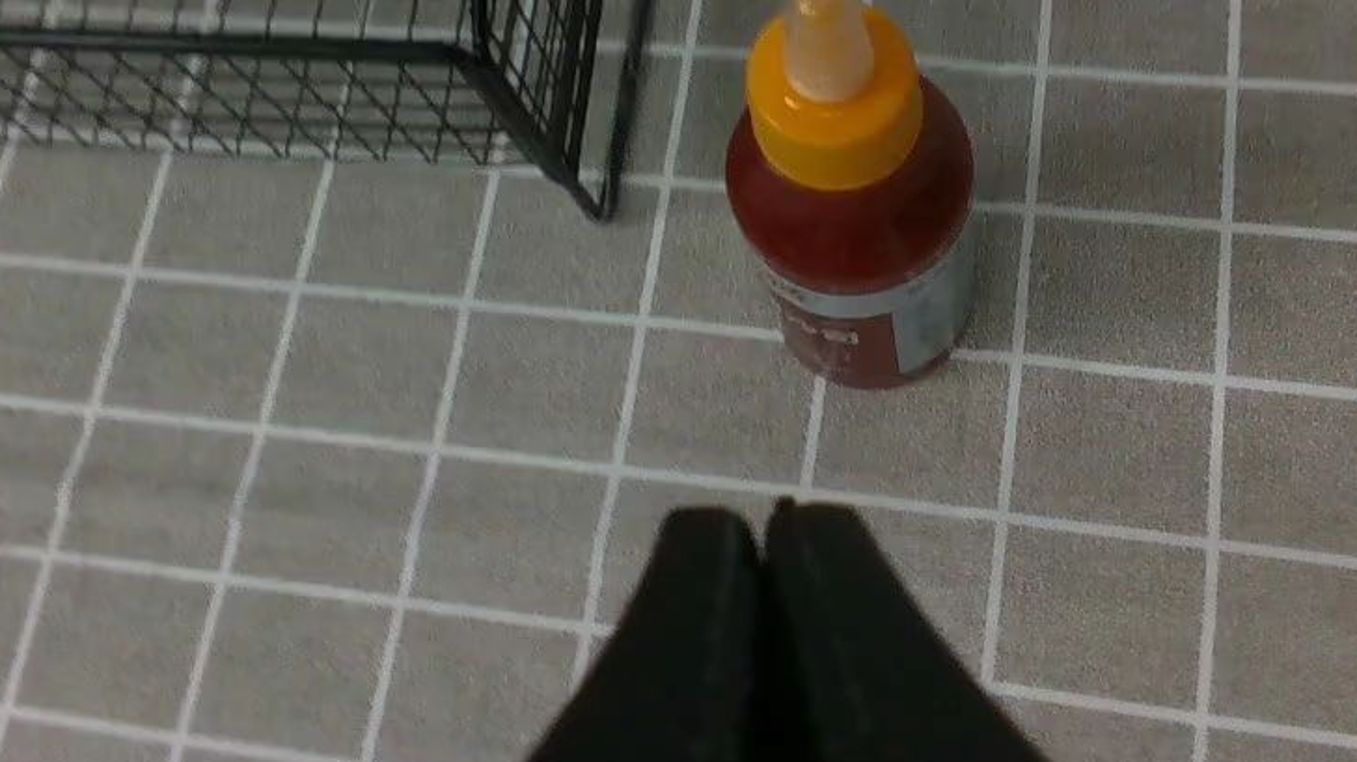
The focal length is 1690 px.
Q1. Give me the range from the camera to the orange cap at x=836, y=82. Reply in plain English.
A1. It's roughly 299 mm from the lens.

Q2. Check whether the orange cap at x=836, y=82 measures more than 60 mm from side to side.
A2. no

